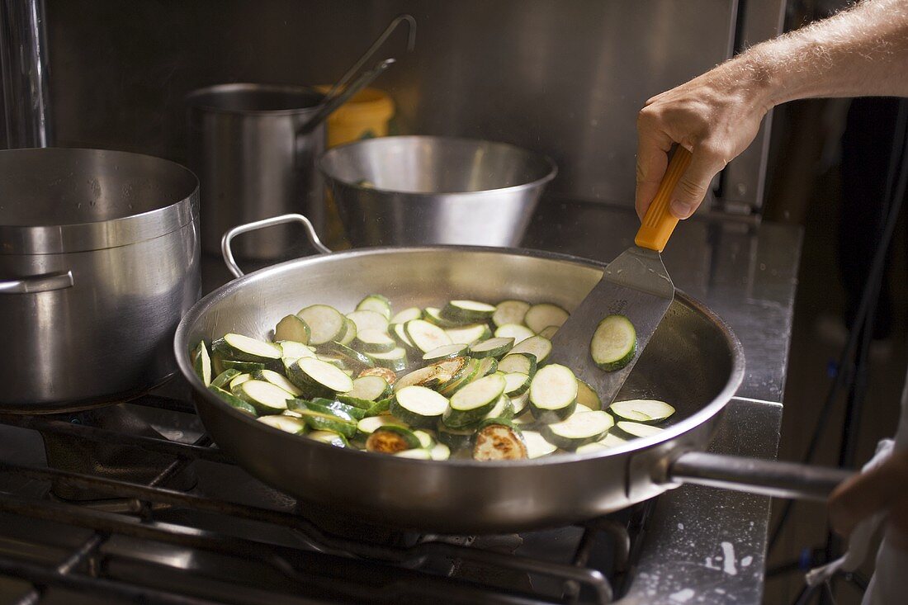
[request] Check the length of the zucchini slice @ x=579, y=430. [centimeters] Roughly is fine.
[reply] About 5 centimeters
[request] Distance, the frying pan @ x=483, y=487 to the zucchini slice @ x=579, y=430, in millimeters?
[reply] About 171 millimeters
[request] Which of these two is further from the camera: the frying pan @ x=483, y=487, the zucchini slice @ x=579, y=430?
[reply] The zucchini slice
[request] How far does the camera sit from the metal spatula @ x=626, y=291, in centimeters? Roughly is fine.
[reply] About 110 centimeters
